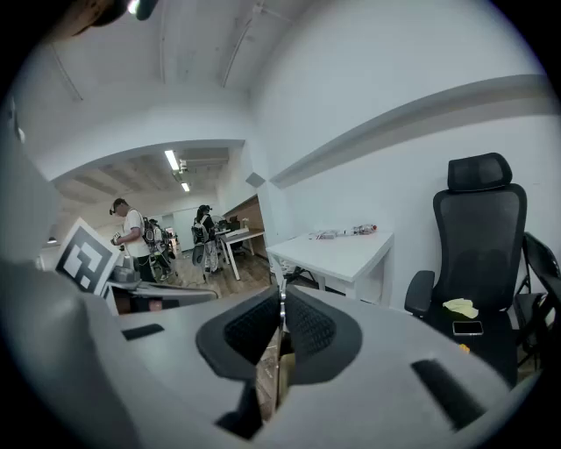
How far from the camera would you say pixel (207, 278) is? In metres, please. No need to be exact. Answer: 2.6
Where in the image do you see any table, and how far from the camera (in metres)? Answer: (342, 251), 0.7 metres
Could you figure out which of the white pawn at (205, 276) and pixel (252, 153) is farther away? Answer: not in view
